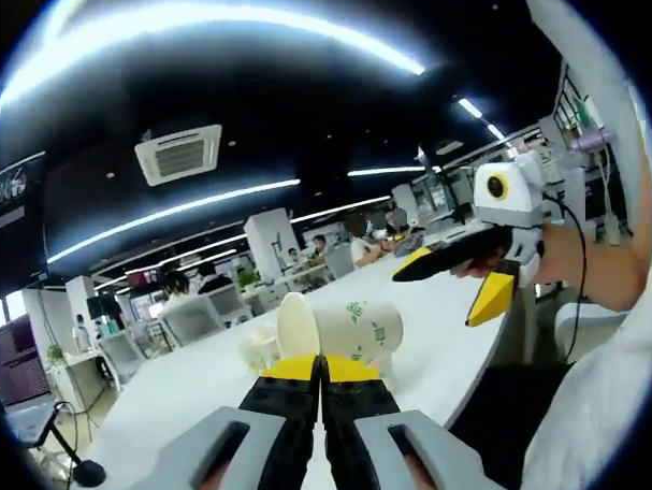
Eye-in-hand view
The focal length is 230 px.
A straight line from the white table @ [200, 386] to the white paper cup @ [355, 329] would be 58.0 cm long.
When point [477, 117] and the white paper cup @ [355, 329] are compared by distance to the camera, the closer is the white paper cup @ [355, 329].
From the lens, the white table @ [200, 386] is about 46.4 cm away.
Point [377, 202] sits 529.8 cm from the camera.
Point [377, 202] and point [233, 177] sit about 333.6 cm from each other.
Of point [346, 311] and point [209, 368], the one nearer the lens is point [346, 311].
From where the picture was taken, point [193, 386] is about 46.9 cm away.
